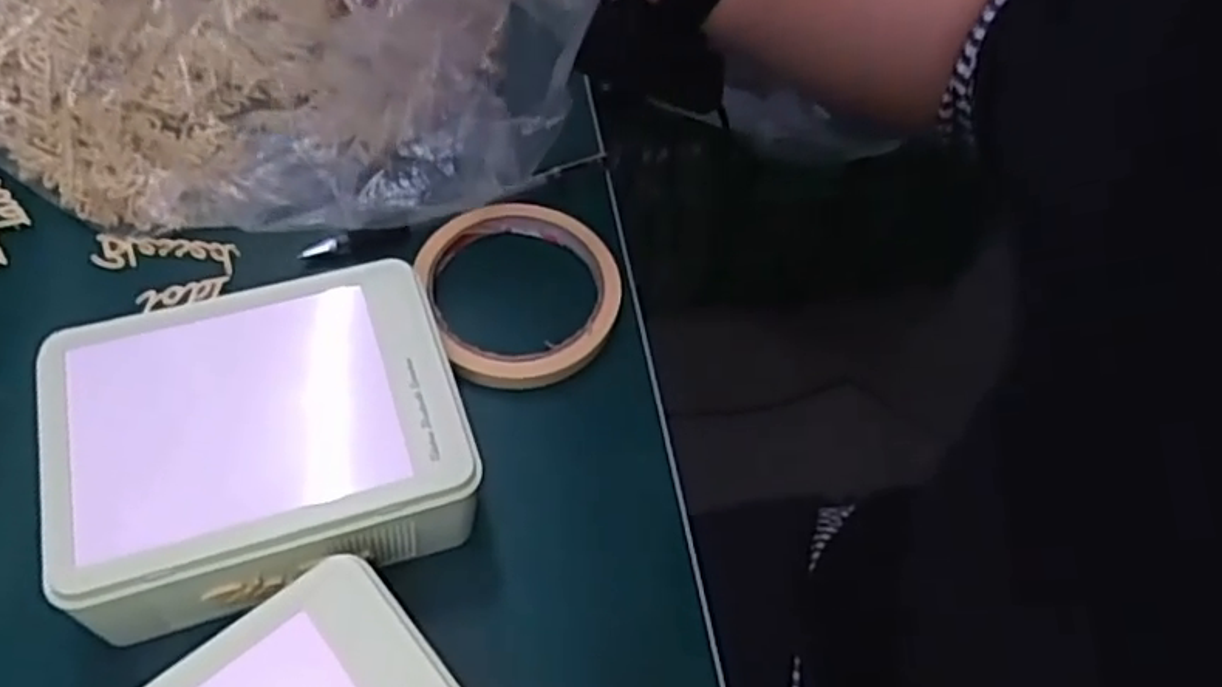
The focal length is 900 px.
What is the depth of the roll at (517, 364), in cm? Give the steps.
Edges: (417, 283), (622, 283)
Real size: about 9.2 cm
Size in pixels = 622 - 417 = 205 px
Distance = focal length * real size / size in pixels = 900 * 9.2 / 205 = 40.4 cm
